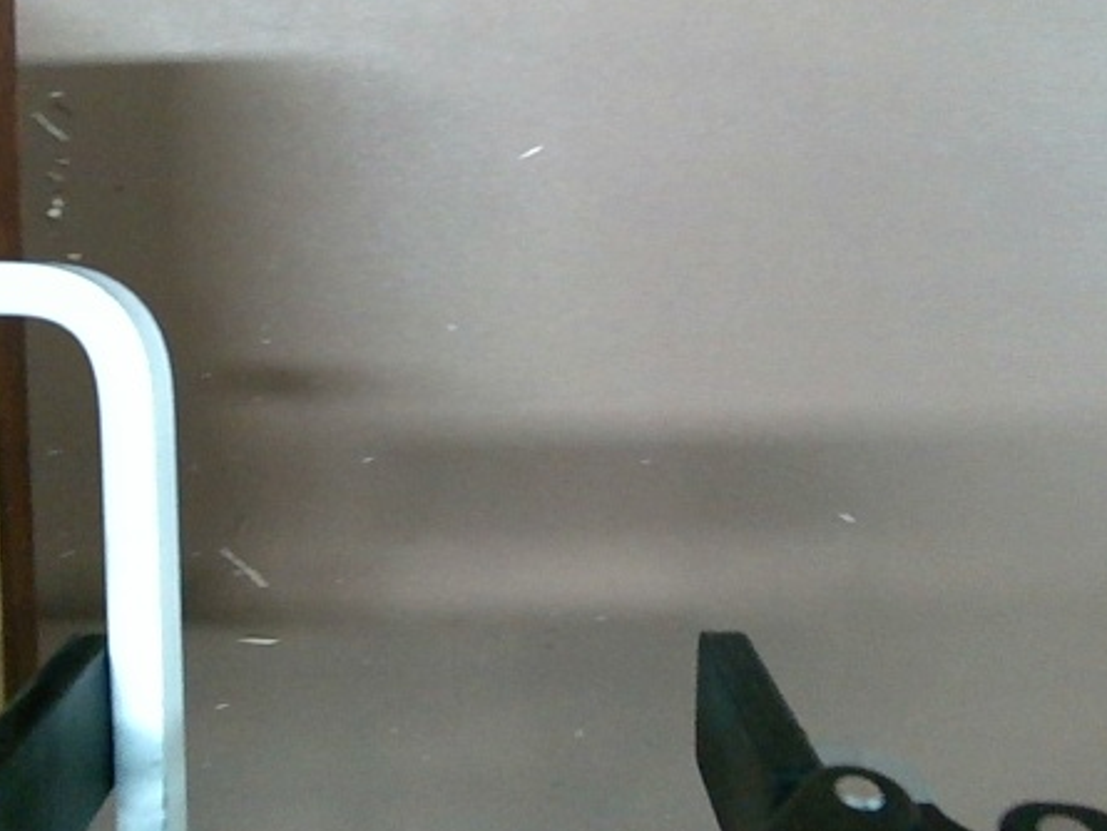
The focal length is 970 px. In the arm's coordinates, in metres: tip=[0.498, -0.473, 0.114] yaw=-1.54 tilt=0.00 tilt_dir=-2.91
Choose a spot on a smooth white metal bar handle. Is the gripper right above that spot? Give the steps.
Smooth white metal bar handle: pixel (90, 304)
Spot straight below the gripper: (443, 474)
Offset right in the picture: about -0.043 m
Offset up in the picture: about 0.064 m
Picture right, in the arm's axes = (cos(yaw), sin(yaw)) = (cos(-1.54), sin(-1.54)) = (0.031, -1.000)
Picture up, in the arm's axes = (-sin(yaw), cos(yaw)) = (1.000, 0.031)
Move = offset right * picture right + offset up * picture up = -0.043 * (0.031, -1.000) + 0.064 * (1.000, 0.031) = (0.063, 0.045) m
New position = tip + move = (0.498, -0.473) + (0.063, 0.045) = (0.561, -0.428) m
Distance to move = sqrt(0.063^2 + 0.045^2) = 0.077 m
Lined up (within 0.02 m)? 0.077 >= 0.02, so no
